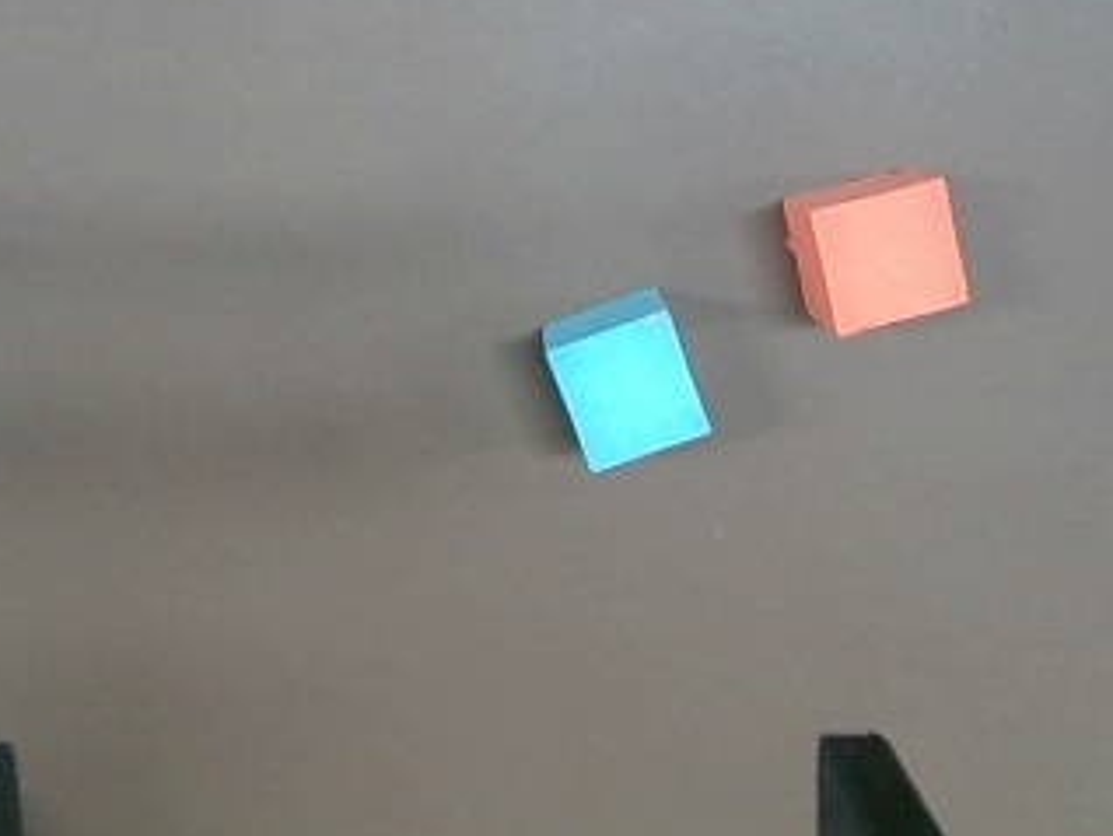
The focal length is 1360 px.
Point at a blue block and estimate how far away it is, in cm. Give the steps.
Position in the image: (617, 355)
Edge pixels: (598, 306), (651, 454)
Span in pixels = sqrt((651 - 598)^2 + (454 - 306)^2) = 157 px
Actual span: about 7.3 cm
Depth = focal length * actual span / span in pixels = 1360 * 7.3 / 157 = 63.2 cm
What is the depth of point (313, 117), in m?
0.65
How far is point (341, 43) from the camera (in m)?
0.64
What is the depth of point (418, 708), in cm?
69.7
